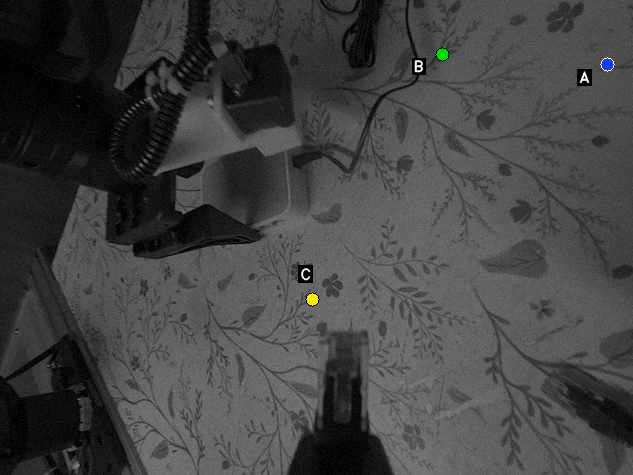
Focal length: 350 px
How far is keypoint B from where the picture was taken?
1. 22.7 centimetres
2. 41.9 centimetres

1. 22.7 centimetres

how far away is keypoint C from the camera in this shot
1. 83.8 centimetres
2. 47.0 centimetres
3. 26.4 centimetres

3. 26.4 centimetres

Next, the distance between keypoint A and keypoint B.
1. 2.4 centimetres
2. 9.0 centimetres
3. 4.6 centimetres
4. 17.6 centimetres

2. 9.0 centimetres

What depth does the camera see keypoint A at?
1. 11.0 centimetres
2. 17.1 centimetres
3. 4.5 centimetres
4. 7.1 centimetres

2. 17.1 centimetres

